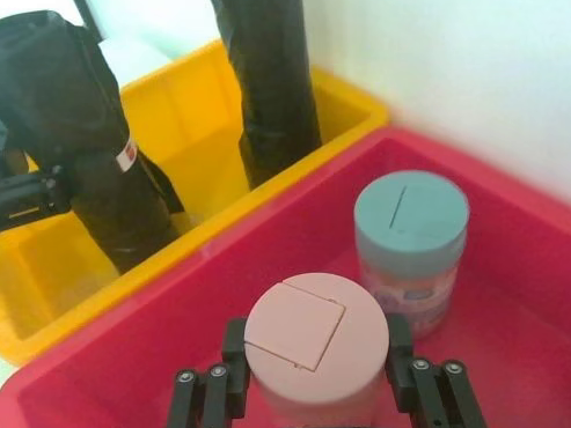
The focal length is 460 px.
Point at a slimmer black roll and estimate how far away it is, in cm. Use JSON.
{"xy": [39, 69], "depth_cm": 18.9}
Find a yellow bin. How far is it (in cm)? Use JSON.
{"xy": [35, 283], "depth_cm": 30.6}
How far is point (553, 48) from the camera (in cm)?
18.5
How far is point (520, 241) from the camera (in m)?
0.220
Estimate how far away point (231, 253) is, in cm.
22.5
